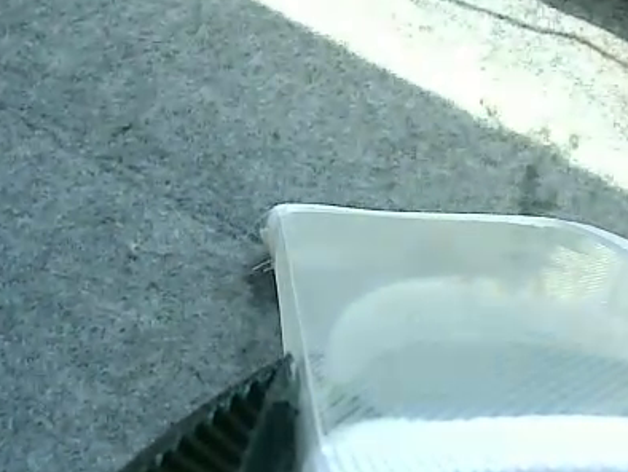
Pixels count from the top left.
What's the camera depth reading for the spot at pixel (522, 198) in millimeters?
316 millimetres
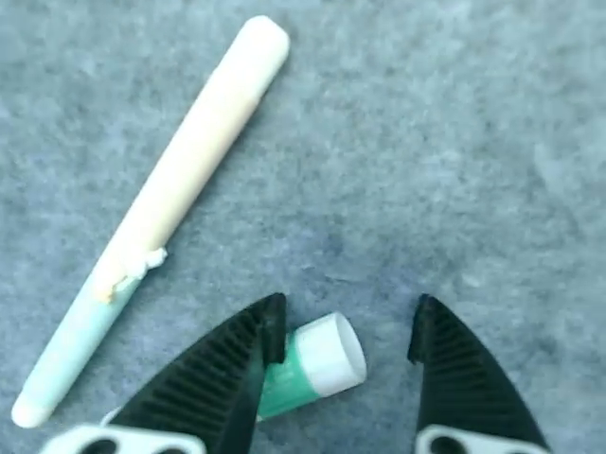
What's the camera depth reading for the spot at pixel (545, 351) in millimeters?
121 millimetres
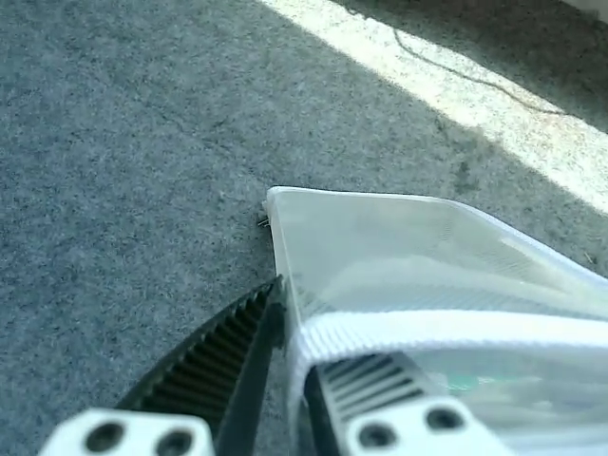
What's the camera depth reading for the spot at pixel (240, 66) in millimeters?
336 millimetres
